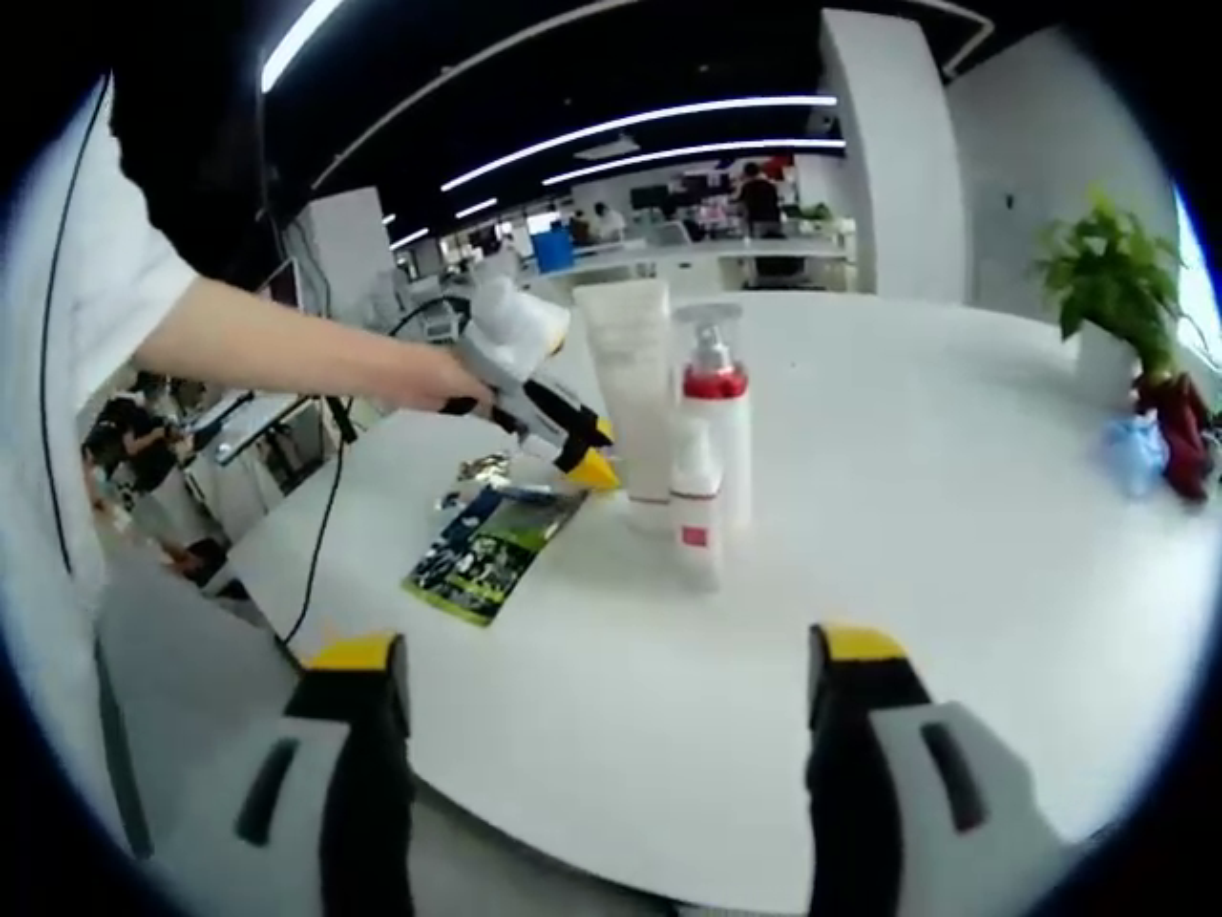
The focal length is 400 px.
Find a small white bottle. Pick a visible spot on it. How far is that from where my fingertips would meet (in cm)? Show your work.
Where the fingertips would meet: pixel (640, 619), depth ~ 12.8 cm
Small white bottle: pixel (694, 469), depth ~ 20.6 cm
Ahead = object depth - fingertip depth = 20.6 - 12.8 = 7.8 cm
Right of the fingertips ~ 3.4 cm
Down from the fingertips ~ -4.9 cm
Distance = sqrt(ahead**2 + right**2 + down**2) = sqrt(7.8**2 + 3.4**2 + (-4.9)**2) = 9.8 cm
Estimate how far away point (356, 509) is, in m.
0.437
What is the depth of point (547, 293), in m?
2.745
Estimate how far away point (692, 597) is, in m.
0.250
